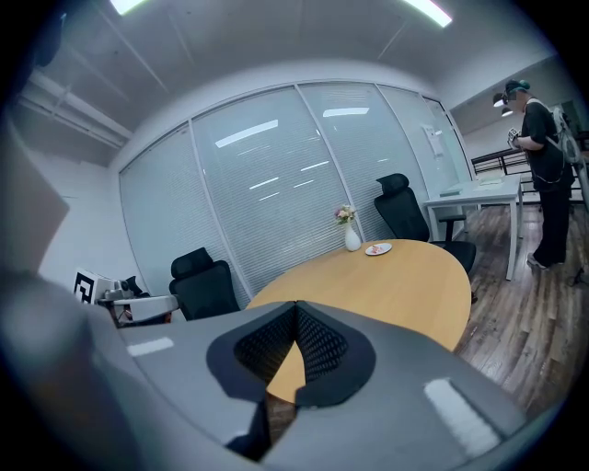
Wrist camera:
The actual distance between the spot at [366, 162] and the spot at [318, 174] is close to 50.8 centimetres.
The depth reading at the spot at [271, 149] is 106.8 centimetres.
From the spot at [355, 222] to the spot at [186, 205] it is 149.9 centimetres.
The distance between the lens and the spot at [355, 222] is 117.5 centimetres.
